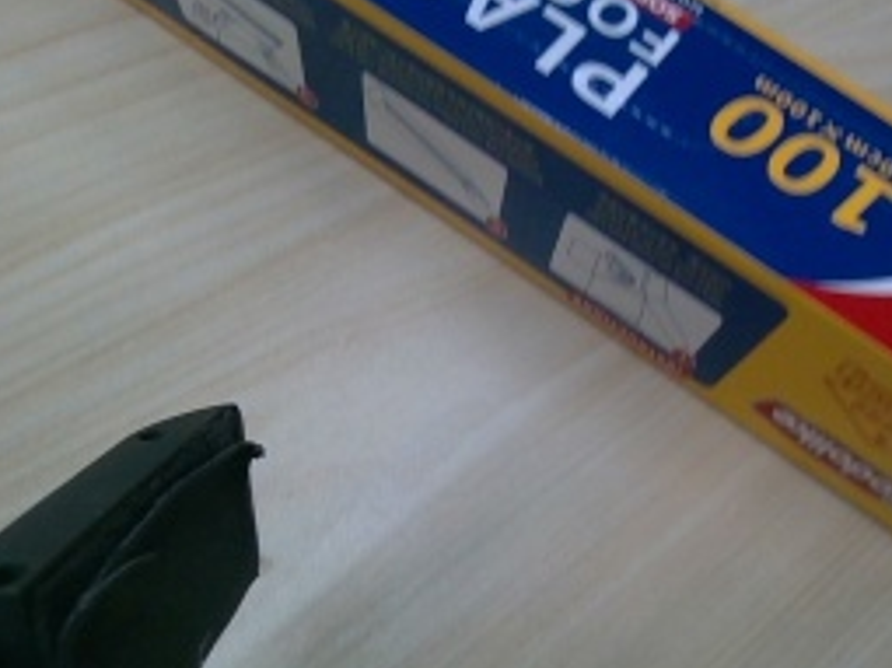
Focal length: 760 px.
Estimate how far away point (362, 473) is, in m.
0.158
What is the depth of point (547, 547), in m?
0.159
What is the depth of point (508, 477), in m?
0.163
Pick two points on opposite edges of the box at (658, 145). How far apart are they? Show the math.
True span ~ 6.7 cm
Edge pixels: (556, 294), (740, 26)
Span in pixels = sqrt((740 - 556)**2 + (294 - 26)**2) = 325 px
